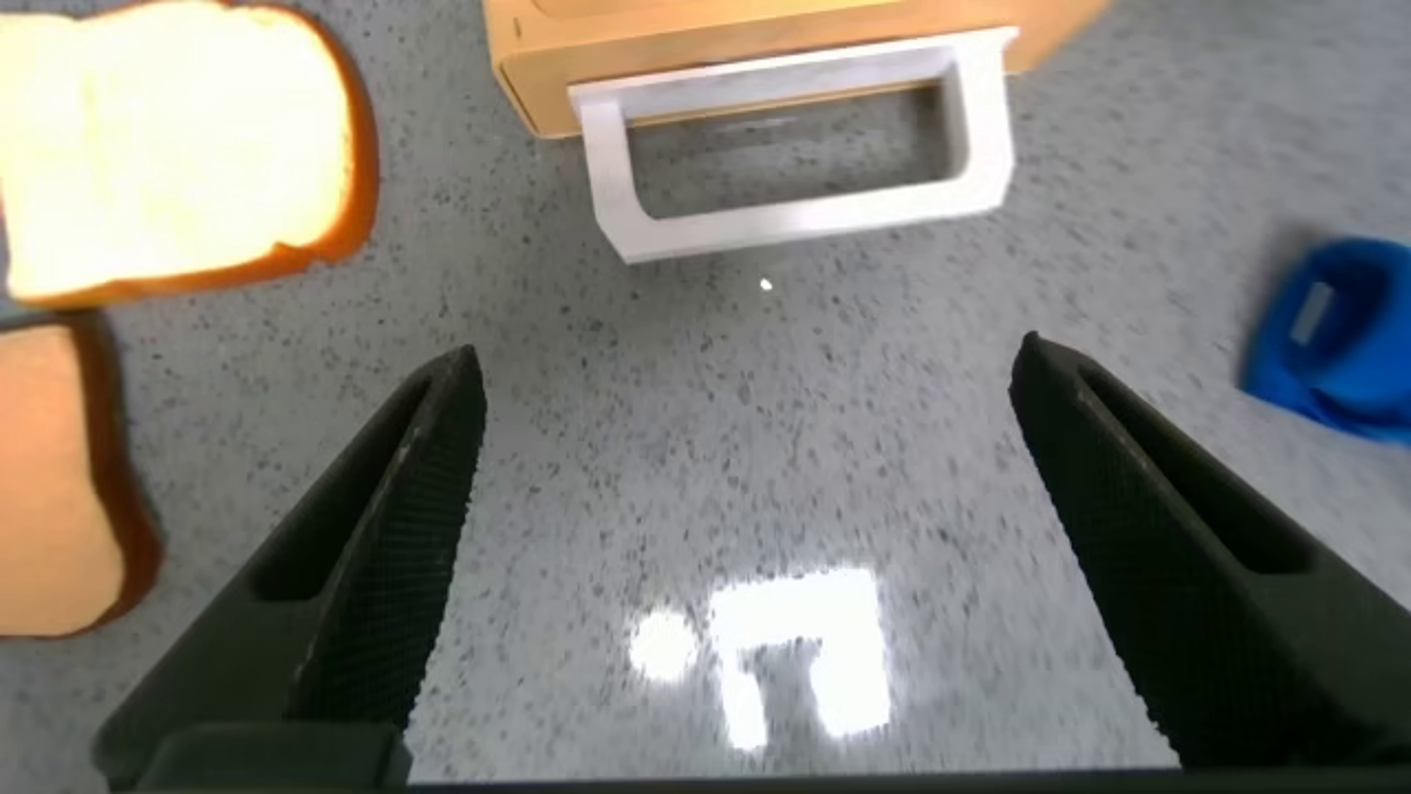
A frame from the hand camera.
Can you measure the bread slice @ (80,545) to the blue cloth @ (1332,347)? approx. 46.9 cm
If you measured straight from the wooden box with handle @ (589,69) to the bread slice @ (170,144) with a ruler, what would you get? approx. 16.5 cm
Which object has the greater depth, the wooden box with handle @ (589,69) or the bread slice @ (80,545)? the bread slice
